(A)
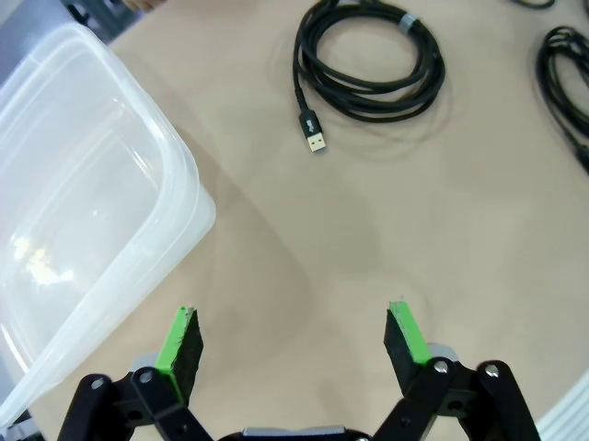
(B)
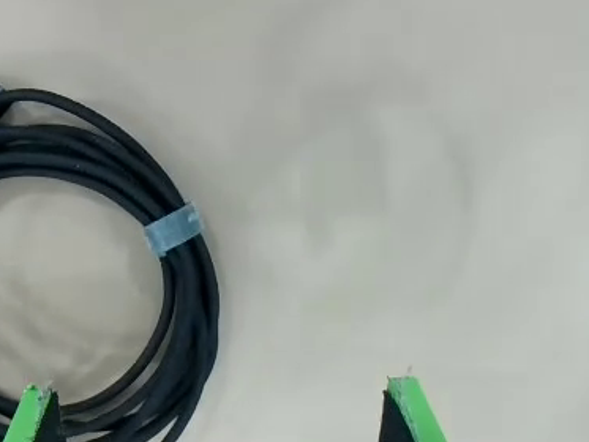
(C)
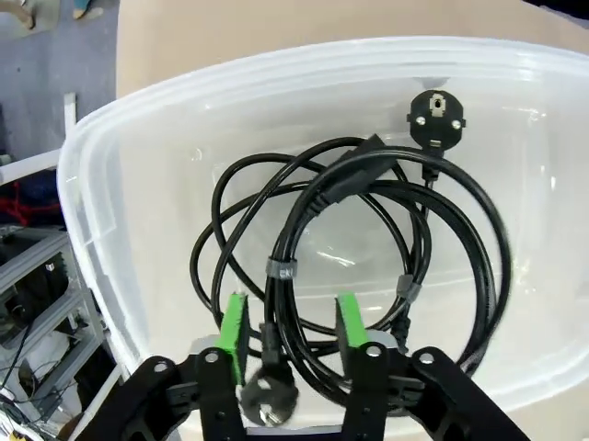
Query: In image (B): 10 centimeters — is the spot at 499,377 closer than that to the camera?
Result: No
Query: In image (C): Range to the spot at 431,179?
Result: Around 19.1 centimeters
